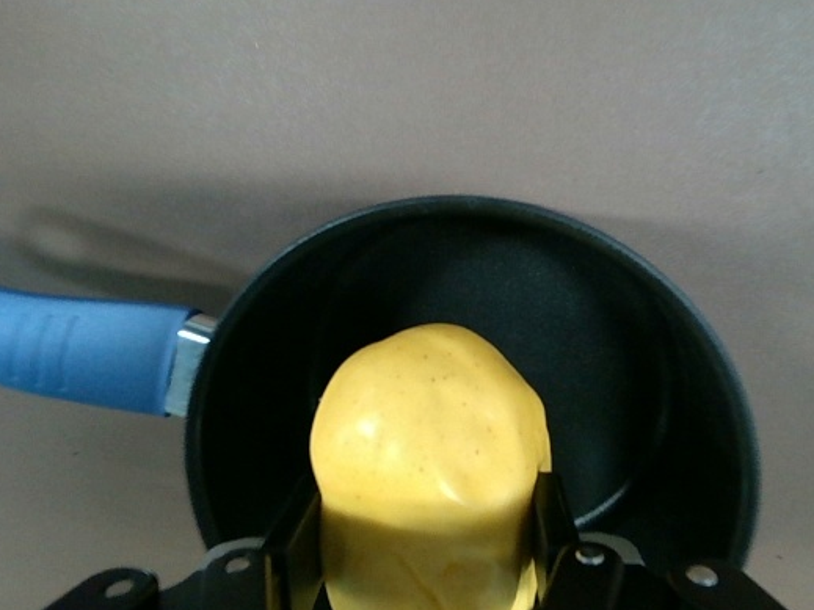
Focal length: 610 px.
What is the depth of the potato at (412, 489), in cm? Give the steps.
Actual size ≈ 4.9 cm
Edges: (319, 489), (534, 489)
Size in pixels = 534 - 319 = 215 px
Depth = focal length * actual size / size in pixels = 610 * 4.9 / 215 = 13.9 cm
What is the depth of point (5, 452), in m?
0.30
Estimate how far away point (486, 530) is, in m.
0.13
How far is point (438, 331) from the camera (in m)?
0.15
